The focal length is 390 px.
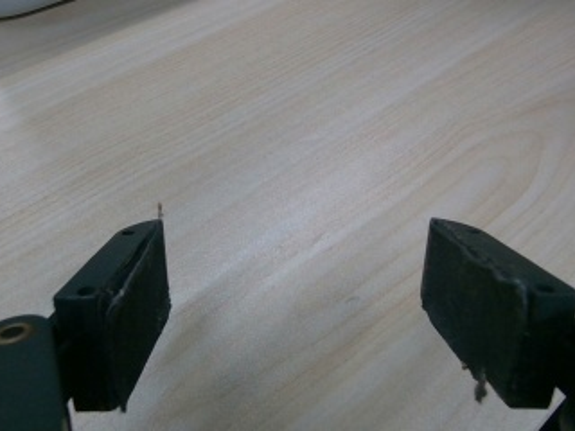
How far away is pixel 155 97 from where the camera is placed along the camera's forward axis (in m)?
0.158

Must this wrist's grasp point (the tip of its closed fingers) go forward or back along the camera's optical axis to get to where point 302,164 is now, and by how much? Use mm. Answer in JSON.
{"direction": "forward", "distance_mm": 35}

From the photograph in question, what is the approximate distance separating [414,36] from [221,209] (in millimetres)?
131

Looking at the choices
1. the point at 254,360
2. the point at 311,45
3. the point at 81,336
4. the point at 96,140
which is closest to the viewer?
the point at 81,336

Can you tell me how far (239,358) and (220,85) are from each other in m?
0.111

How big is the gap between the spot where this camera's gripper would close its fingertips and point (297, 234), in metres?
0.021

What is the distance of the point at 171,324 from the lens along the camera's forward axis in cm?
11.6

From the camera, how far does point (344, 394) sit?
11.2 centimetres

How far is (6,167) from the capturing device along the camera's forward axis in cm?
13.6

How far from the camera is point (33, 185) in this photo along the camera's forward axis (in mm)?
134

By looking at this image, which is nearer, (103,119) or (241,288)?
(241,288)

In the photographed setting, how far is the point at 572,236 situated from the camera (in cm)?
14.5

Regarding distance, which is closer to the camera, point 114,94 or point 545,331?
point 545,331

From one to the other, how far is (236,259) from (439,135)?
9.8cm

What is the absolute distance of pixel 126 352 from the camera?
0.070m

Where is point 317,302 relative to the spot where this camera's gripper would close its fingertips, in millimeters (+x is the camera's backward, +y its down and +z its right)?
(-10, 20, 6)

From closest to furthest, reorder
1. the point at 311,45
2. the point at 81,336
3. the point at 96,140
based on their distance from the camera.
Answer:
the point at 81,336
the point at 96,140
the point at 311,45

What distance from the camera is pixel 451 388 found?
0.378ft

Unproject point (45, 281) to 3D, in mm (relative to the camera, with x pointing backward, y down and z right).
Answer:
(-118, 21, -76)

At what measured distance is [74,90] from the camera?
156 mm

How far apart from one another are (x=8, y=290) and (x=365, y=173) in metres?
0.127

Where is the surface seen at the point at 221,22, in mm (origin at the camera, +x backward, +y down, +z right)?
(-184, -92, -31)

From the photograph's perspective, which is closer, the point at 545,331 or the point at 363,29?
the point at 545,331

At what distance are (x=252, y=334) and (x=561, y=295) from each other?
3.12 inches

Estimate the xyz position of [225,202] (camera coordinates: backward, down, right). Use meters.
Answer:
(-0.138, -0.005, -0.022)

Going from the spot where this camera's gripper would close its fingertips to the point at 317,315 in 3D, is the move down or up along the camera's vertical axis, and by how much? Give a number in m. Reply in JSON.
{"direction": "down", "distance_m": 0.023}

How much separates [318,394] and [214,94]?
12.0 cm
